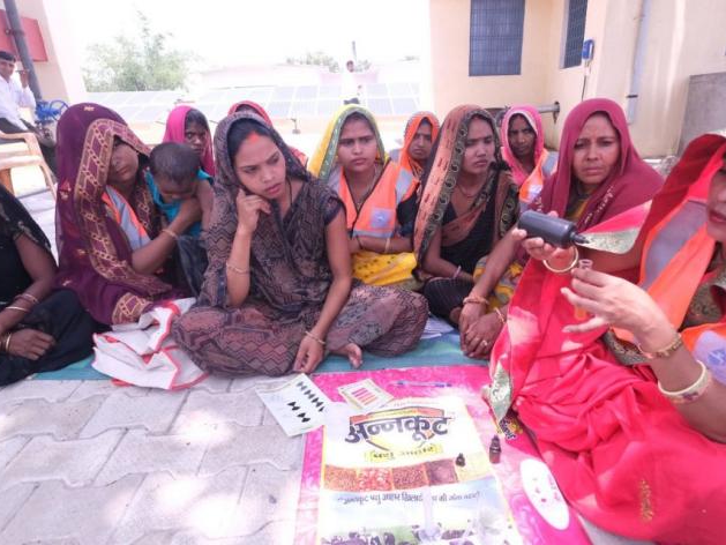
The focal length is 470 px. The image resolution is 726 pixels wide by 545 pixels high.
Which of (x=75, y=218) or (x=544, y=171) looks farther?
(x=544, y=171)

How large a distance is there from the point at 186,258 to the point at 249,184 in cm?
77

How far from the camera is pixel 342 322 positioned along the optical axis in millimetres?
2347

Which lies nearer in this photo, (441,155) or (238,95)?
(441,155)

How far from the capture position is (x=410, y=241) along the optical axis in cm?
276

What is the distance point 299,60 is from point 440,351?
5400cm

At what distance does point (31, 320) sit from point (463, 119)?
2.41m

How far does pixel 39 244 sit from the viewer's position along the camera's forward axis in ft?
8.54

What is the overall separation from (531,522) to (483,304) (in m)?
1.02

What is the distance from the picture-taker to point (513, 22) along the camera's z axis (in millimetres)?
9382

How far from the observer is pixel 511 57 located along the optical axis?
964 cm

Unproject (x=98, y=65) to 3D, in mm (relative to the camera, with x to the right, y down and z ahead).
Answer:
(-19050, -15003, 35120)

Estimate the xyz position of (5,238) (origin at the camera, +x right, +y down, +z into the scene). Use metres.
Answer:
(-1.82, -0.17, 2.50)

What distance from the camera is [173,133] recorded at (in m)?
3.10

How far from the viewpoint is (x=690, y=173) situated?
4.70ft

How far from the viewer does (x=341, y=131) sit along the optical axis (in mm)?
2774

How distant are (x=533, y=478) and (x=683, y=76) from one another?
800 cm

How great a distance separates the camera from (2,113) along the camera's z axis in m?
7.33

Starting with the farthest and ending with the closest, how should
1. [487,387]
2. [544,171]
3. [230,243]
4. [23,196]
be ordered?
[23,196], [544,171], [230,243], [487,387]

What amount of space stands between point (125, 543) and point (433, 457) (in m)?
0.99

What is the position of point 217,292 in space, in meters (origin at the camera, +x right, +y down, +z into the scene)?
(-0.70, 0.10, 2.31)

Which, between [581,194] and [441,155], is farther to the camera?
[441,155]

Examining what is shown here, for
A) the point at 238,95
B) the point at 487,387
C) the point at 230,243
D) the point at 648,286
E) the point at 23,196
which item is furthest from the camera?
the point at 238,95
